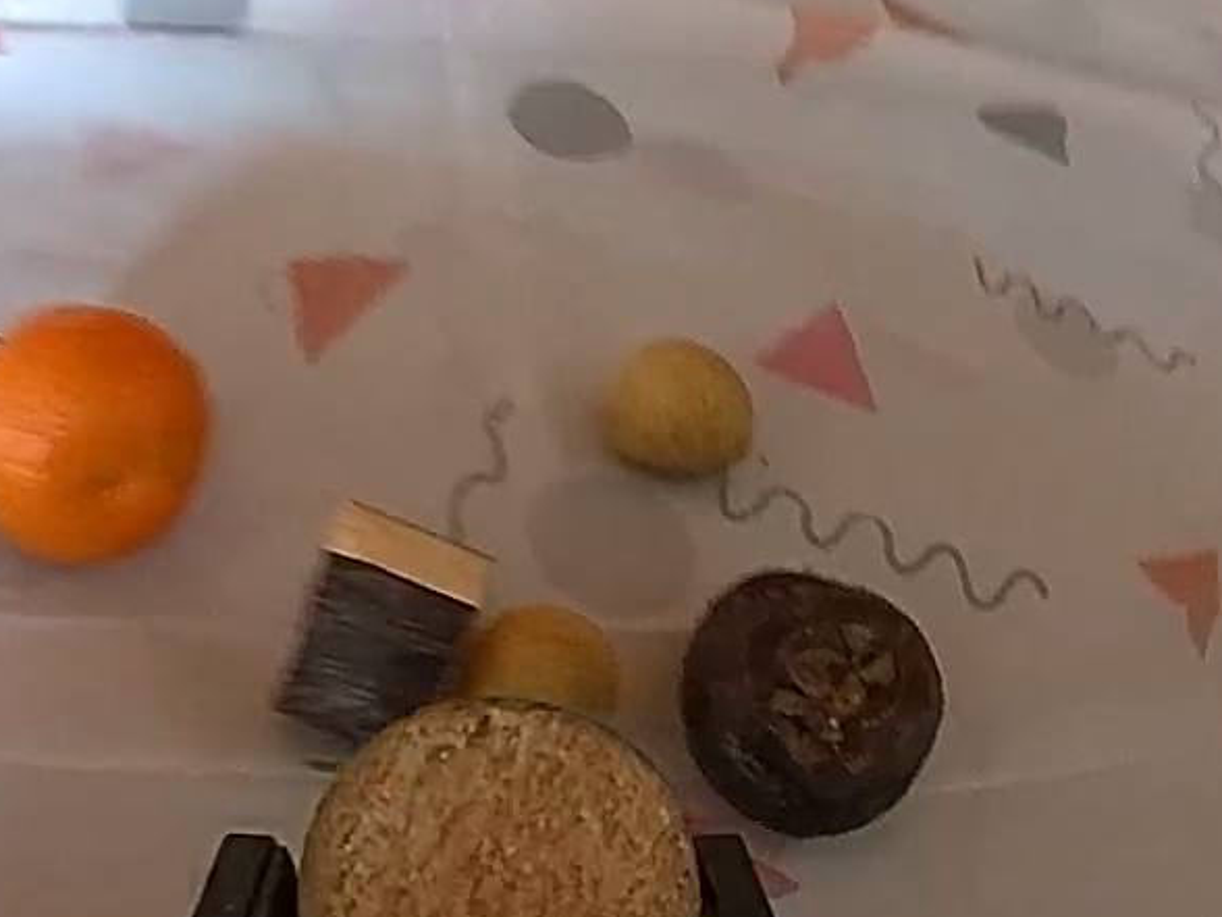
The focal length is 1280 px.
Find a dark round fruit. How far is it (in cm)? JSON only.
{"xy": [815, 695], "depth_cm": 18.6}
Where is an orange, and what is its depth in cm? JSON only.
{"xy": [88, 404], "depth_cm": 18.1}
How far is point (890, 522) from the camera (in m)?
0.239
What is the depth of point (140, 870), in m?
0.170
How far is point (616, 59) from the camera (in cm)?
30.7
